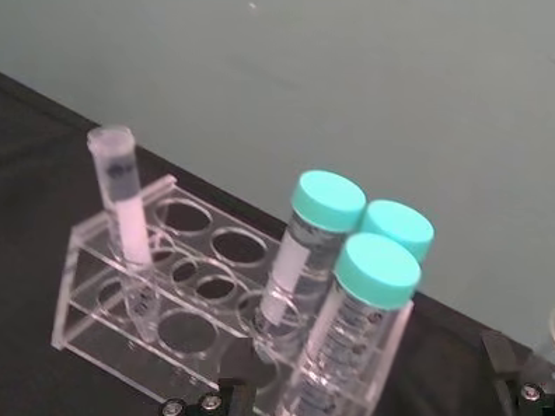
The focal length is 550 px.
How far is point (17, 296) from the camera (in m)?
0.293
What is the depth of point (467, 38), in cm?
70.7
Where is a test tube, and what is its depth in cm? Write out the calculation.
Location: (112, 144)
Endpoints: (111, 237), (146, 229)
Size in pixels = sqrt((146 - 111)^2 + (237 - 229)^2) = 36 px
Real size: about 1.6 cm
Distance = focal length * real size / size in pixels = 550 * 1.6 / 36 = 24.4 cm
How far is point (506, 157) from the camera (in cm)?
74.3
